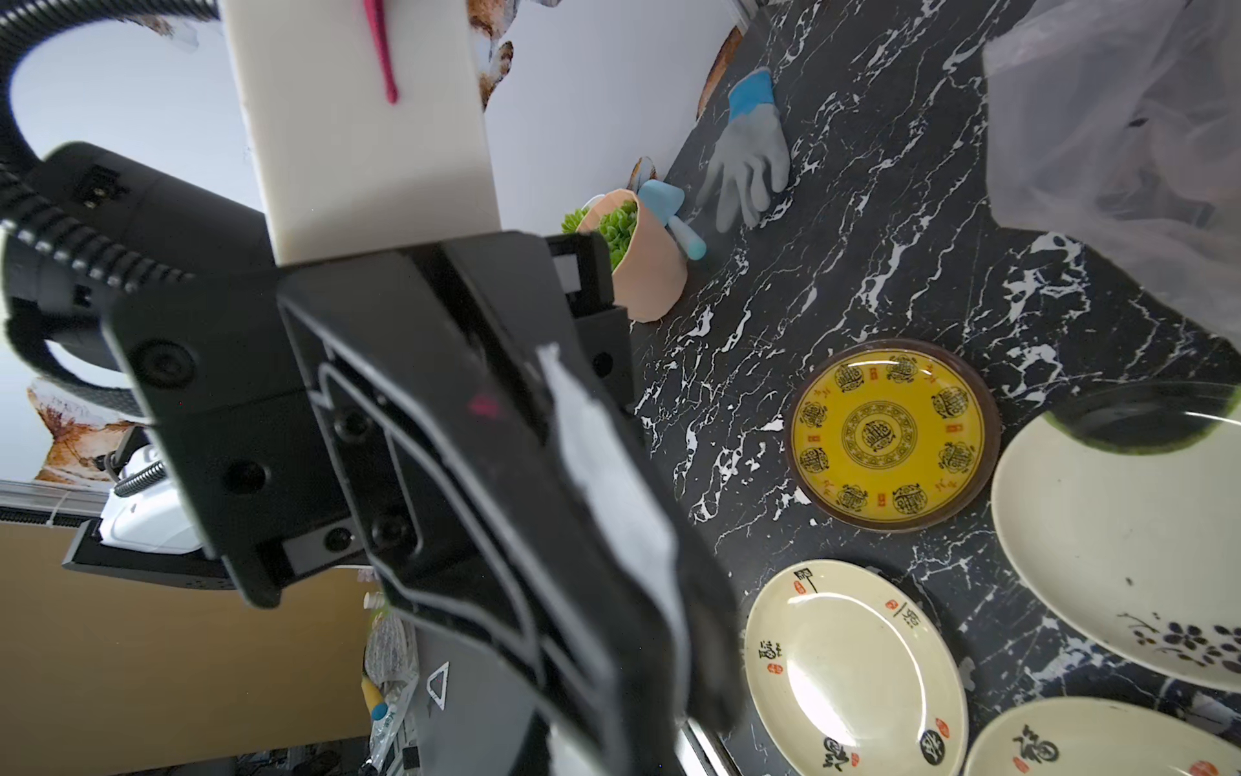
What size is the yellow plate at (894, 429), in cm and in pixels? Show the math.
Actual size ≈ 14.6 cm
Edges: (894, 339), (894, 530)
Size in pixels = 530 − 339 = 191 px
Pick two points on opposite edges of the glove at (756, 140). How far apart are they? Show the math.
Actual size ≈ 17.9 cm
Edges: (730, 228), (772, 92)
Size in pixels = √((772 − 730)² + (228 − 92)²) = 142 px
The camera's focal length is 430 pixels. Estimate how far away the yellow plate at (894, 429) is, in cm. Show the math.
Distance from the camera = focal length × actual size / size in pixels = 430 × 14.6 / 191 = 32.9 cm
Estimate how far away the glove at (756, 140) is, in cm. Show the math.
Distance from the camera = focal length × actual size / size in pixels = 430 × 17.9 / 142 = 54.2 cm
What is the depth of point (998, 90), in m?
0.197
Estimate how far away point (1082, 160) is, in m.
0.178
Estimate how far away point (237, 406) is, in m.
0.075
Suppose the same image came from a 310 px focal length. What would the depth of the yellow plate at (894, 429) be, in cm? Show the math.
Distance from the camera = focal length × actual size / size in pixels = 310 × 14.6 / 191 = 23.7 cm
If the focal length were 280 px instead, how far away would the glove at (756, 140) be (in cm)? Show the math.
Distance from the camera = focal length × actual size / size in pixels = 280 × 17.9 / 142 = 35.3 cm
